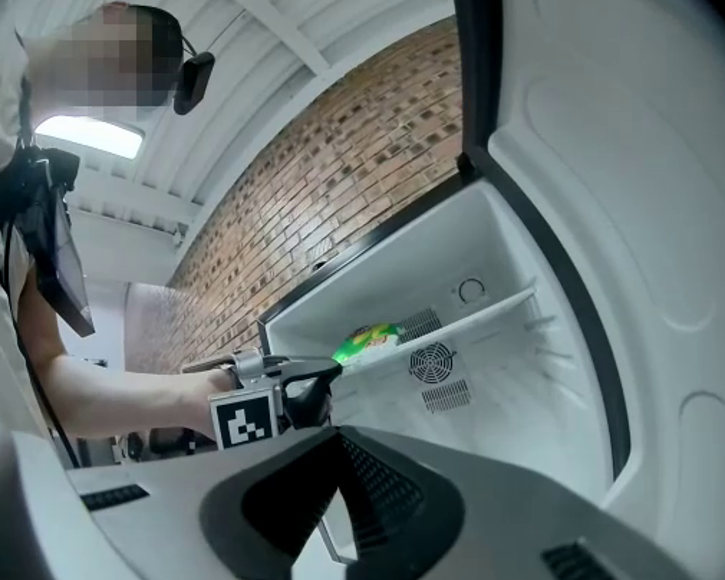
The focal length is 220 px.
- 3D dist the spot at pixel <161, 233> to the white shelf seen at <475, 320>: 100.0 in
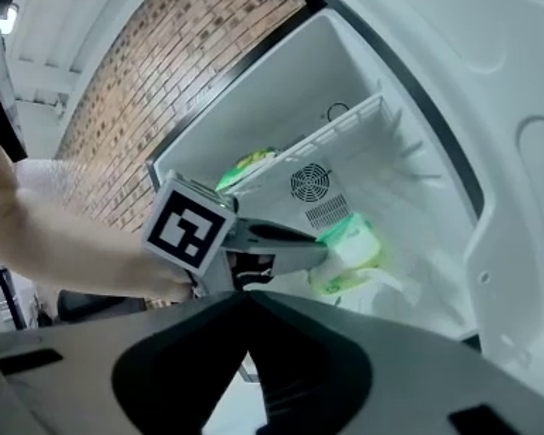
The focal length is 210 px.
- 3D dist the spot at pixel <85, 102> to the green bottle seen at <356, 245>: 72.1 in
